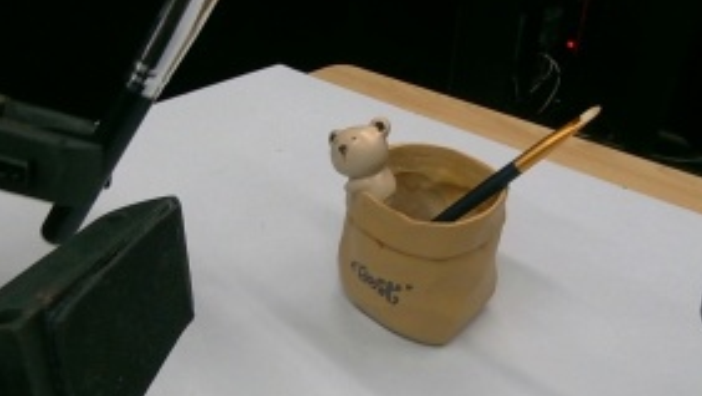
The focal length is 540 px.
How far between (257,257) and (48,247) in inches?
5.03

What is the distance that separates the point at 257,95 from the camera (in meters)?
0.550

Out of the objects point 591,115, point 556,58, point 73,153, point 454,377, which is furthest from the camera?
point 556,58

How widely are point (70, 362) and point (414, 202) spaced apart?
0.242 meters

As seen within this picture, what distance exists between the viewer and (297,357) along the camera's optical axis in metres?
0.268

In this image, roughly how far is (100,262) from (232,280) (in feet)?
0.822

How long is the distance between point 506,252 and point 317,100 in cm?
27.9

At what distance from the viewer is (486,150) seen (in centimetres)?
44.5

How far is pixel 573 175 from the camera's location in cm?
40.7

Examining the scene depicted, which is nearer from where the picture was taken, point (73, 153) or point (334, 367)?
point (73, 153)

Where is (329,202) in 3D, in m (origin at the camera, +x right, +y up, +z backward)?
(-0.014, -0.003, -0.384)

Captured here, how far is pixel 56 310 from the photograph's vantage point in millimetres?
64

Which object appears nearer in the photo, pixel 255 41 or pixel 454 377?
pixel 454 377

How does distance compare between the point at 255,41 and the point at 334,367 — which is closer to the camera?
the point at 334,367

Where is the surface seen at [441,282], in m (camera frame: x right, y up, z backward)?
(0.042, -0.039, -0.246)

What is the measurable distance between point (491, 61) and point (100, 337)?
1.610m

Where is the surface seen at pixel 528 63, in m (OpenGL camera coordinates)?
(0.616, 0.465, -1.820)

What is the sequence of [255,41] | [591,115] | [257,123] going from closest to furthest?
[591,115] < [257,123] < [255,41]

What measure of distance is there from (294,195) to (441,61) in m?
1.191

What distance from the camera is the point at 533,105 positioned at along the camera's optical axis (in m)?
1.932

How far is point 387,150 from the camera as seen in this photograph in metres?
0.248

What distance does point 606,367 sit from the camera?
0.253 meters

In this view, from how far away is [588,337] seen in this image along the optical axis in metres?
0.269
